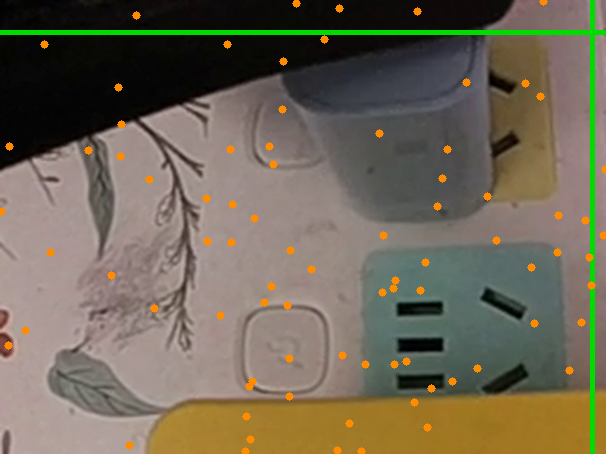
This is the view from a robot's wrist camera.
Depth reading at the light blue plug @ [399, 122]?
101 mm.

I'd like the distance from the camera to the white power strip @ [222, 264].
145 mm.

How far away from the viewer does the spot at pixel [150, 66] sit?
77 mm.

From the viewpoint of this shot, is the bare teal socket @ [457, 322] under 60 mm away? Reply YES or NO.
NO.

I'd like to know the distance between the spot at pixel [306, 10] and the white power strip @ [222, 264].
70 mm.

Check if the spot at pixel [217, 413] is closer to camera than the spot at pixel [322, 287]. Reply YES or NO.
YES.

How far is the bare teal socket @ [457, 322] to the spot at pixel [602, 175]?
36 mm.

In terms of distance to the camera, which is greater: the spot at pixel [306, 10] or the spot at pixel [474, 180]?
The spot at pixel [474, 180].

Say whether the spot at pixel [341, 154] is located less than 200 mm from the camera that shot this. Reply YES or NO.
YES.

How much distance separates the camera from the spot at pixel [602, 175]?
132 mm.

